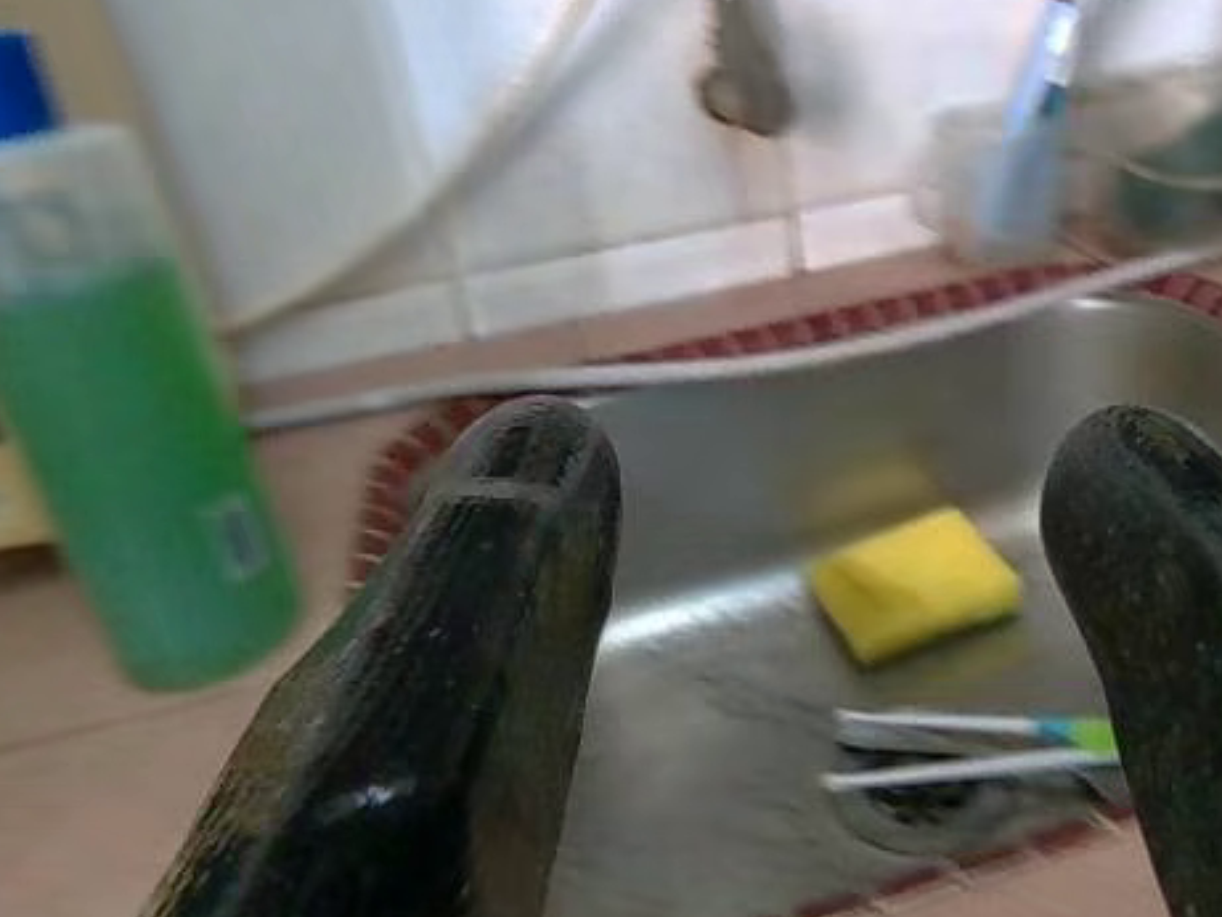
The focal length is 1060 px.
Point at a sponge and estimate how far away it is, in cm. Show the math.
Location: (910, 584)
Endpoints: (825, 617), (1000, 555)
Apparent size = sqrt((1000 - 825)**2 + (617 - 555)**2) = 186 px
Actual size ~ 9.8 cm
Distance = focal length * actual size / apparent size = 1060 * 9.8 / 186 = 55.8 cm
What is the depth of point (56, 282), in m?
0.283
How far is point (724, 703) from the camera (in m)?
0.525
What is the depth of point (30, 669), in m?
0.352
